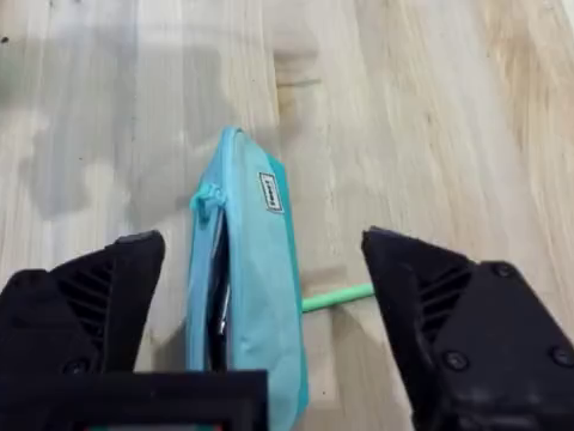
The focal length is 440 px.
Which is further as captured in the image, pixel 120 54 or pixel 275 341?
pixel 120 54

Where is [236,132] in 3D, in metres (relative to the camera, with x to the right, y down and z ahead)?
(-0.039, -0.064, 0.334)

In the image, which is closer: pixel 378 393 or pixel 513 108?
pixel 378 393

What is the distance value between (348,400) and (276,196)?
0.560ft

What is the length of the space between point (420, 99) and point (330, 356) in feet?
0.85

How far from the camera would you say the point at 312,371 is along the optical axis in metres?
0.35

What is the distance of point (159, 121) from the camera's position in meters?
0.41

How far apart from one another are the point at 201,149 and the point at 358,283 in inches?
7.35

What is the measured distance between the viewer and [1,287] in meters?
0.35

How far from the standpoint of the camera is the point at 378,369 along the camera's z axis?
36.0cm

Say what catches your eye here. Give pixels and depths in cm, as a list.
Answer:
- bag (246,298): 28.2 cm
- pen (335,297): 36.7 cm
- dark slit (220,281): 28.8 cm

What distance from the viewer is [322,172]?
0.41 m

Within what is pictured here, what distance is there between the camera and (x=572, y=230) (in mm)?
410

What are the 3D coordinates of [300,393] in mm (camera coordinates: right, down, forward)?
(9, 124, 307)

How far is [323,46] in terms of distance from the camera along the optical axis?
450mm

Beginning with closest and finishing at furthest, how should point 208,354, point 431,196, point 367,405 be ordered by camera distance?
point 208,354 < point 367,405 < point 431,196

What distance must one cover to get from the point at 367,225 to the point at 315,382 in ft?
0.46

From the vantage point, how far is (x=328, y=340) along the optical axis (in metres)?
0.36
